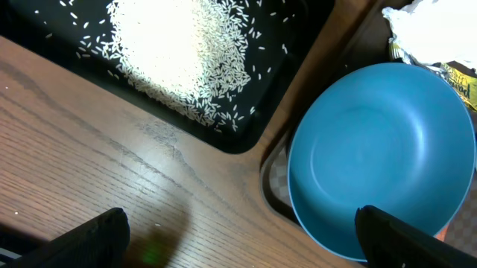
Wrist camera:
Along the tool's pointing axis, how far past the tip is the black tray at column 24, row 29?
about 171 mm

To aim at the black tray at column 24, row 29, must I shift up or down in what my camera sees?
up

The black tray at column 24, row 29 is on the left or the right of the end effector?
left

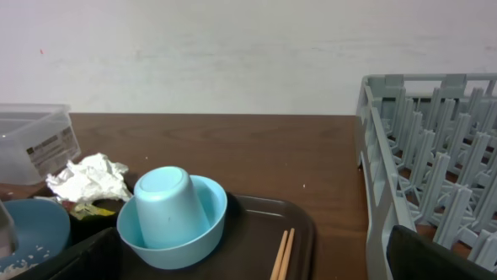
Along the tool's pointing axis, how far past the tip is the pale blue-white cup?
about 142 mm

To aim at the black tray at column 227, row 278, must I shift up or down in what my camera sees?
down

The tissue is on the left or the right of the end effector?
left

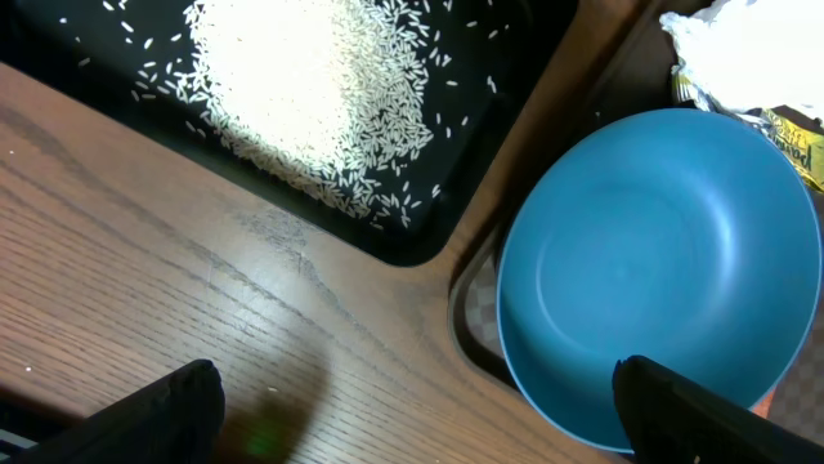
Along the tool's pointing axis, how far past the tip is the black tray at column 41, row 50?
about 168 mm

To aim at the black tray at column 41, row 50, must I shift up or down in what my camera sees?
up

The dark-blue bowl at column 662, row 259 is on the left or the right of the end effector?
right

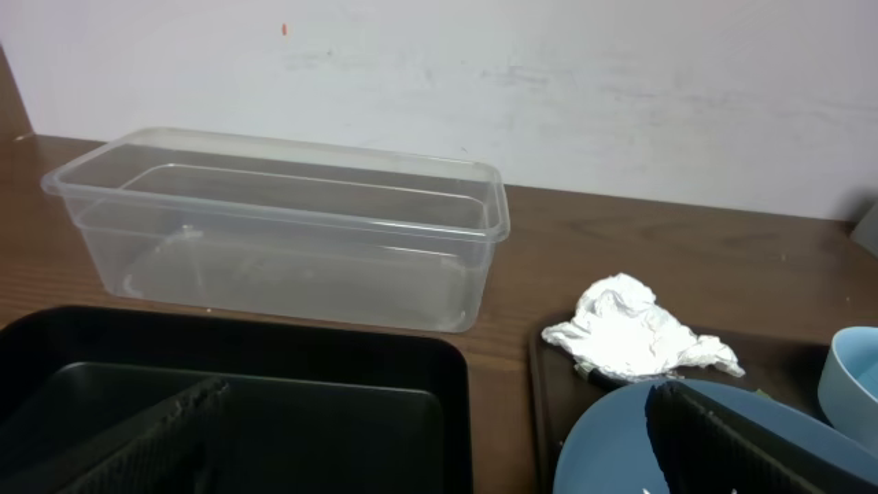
Along the tool's pointing axis, how far past the tip is the pale blue-white cup?
about 146 mm

The tissue is on the left or the right of the end effector?
right

